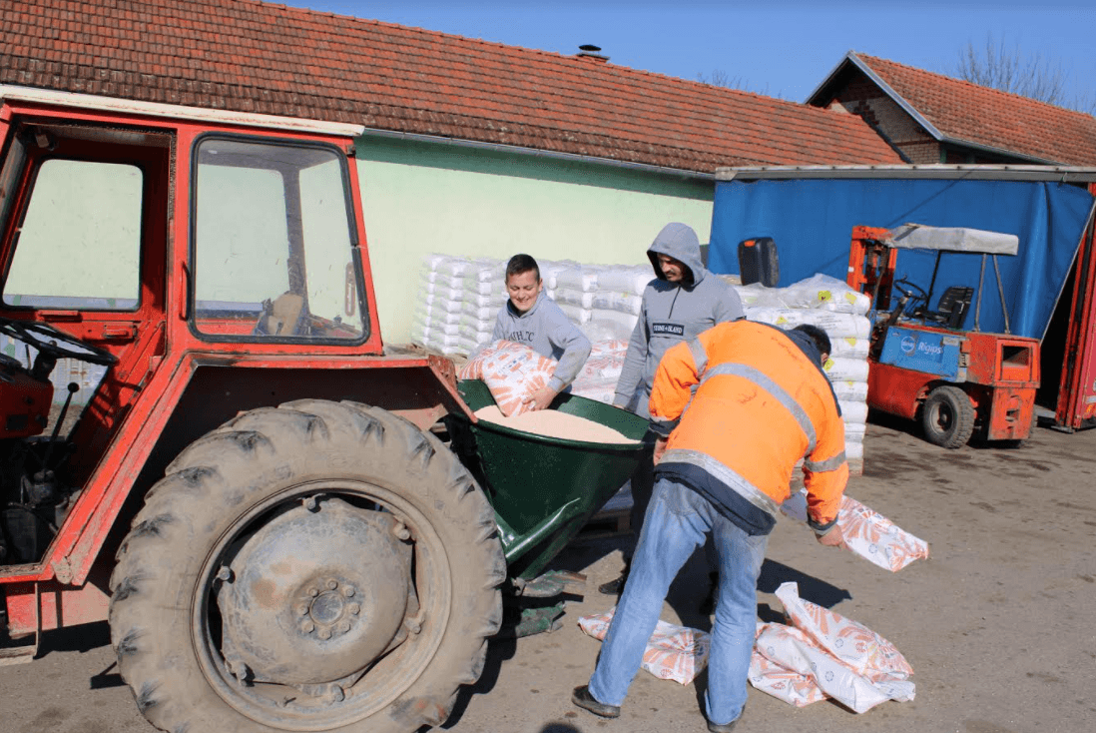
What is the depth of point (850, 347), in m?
7.641
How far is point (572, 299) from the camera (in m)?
8.203
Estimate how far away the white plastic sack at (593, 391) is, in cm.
618.8
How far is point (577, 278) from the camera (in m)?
8.234
